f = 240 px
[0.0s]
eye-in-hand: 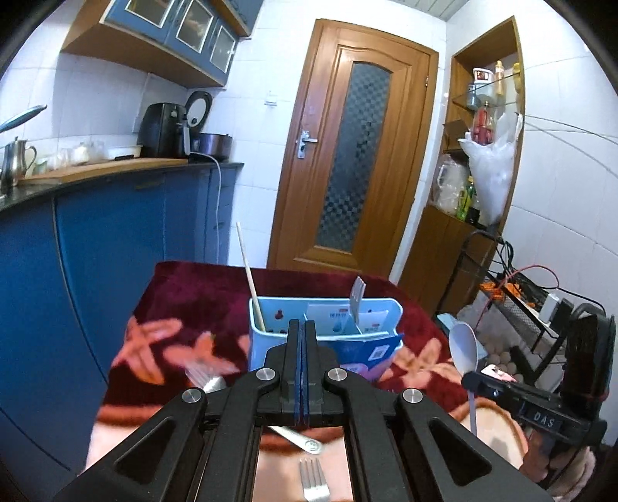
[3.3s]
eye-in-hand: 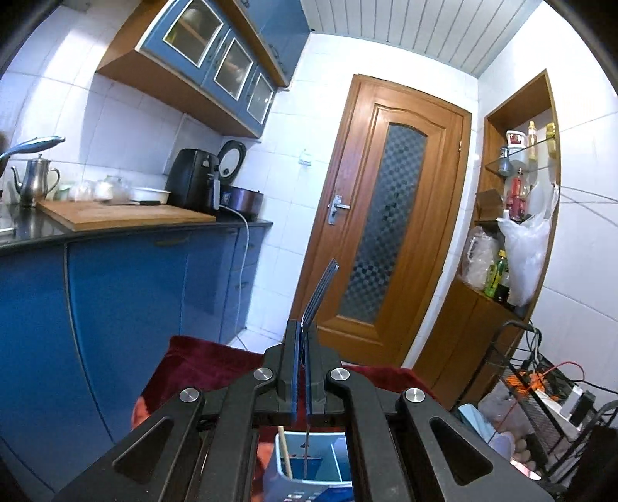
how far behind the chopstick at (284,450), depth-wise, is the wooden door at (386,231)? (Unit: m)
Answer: roughly 1.199m
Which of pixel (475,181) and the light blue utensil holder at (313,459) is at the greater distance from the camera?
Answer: pixel (475,181)
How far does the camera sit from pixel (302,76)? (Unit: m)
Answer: roughly 1.289m
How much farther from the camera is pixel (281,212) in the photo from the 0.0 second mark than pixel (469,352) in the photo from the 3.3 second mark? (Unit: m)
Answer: 0.679m
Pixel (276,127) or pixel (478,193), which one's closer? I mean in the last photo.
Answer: pixel (478,193)
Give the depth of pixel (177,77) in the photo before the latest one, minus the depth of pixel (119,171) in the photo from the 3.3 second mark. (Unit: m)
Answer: 0.153m
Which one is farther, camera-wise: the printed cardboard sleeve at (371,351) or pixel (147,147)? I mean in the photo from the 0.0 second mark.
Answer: pixel (147,147)
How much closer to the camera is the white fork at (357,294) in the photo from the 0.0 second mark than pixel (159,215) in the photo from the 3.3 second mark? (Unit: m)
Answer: 0.341m
